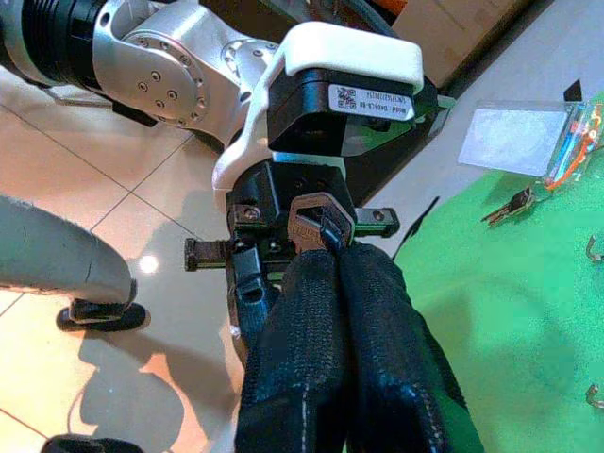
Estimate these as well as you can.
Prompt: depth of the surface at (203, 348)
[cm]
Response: 83.9 centimetres

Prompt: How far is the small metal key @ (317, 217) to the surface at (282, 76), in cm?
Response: 4.7 centimetres

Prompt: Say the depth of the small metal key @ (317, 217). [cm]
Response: 11.1 centimetres

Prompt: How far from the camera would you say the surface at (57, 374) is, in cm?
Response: 72.3 centimetres

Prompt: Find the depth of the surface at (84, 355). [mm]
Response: 752 millimetres

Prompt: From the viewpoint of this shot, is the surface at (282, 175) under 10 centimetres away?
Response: nope

